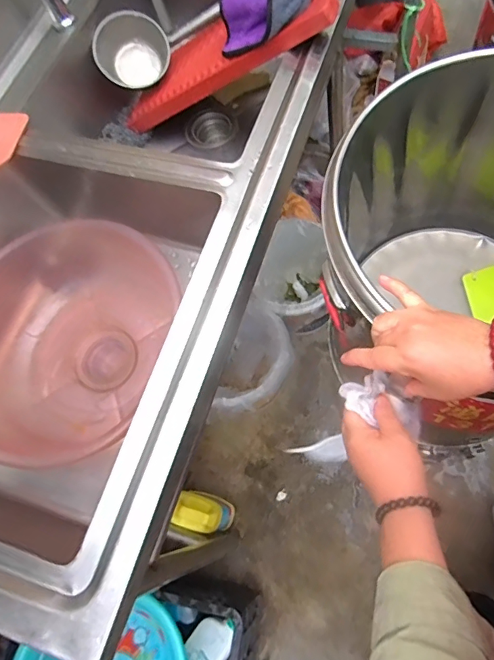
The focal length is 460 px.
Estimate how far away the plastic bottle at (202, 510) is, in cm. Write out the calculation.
Edges: (174, 506), (232, 522)
True size ≈ 14.5 cm
Size in pixels = sqrt((232 - 174)^2 + (522 - 506)^2) = 60 px
Depth = focal length * true size / size in pixels = 460 * 14.5 / 60 = 111.2 cm
